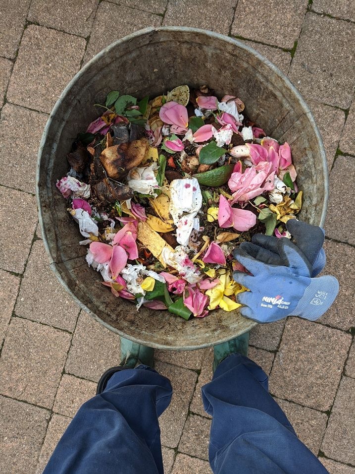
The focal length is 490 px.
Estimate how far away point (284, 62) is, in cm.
122.9
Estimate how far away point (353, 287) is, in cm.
124.7
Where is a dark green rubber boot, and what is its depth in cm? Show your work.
Position in the image: (230, 348)
Endpoints: (213, 359), (248, 338)
Size in the image = √((248 − 213)² + (359 − 338)²) = 41 px
True size ≈ 10.0 cm
Depth = focal length × true size / size in the image = 490 × 10.0 / 41 = 119.5 cm
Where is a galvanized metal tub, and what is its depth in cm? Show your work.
Position in the image: (155, 77)
Endpoints: (96, 317), (225, 37)
Size in the image = √((225 − 96)² + (317 − 37)²) = 308 px
True size ≈ 60.4 cm
Depth = focal length × true size / size in the image = 490 × 60.4 / 308 = 96.1 cm
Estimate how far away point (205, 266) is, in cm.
105.2
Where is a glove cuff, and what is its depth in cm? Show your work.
Position in the image: (317, 298)
Endpoints: (301, 317), (334, 277)
Size in the image = √((334 − 301)² + (317 − 277)²) = 52 px
True size ≈ 9.9 cm
Depth = focal length × true size / size in the image = 490 × 9.9 / 52 = 93.3 cm
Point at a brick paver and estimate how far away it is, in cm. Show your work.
Position in the image: (309, 363)
Endpoints: (299, 403), (319, 325)
Size in the image = √((319 − 299)² + (403 − 325)²) = 81 px
True size ≈ 20.7 cm
Depth = focal length × true size / size in the image = 490 × 20.7 / 81 = 125.2 cm
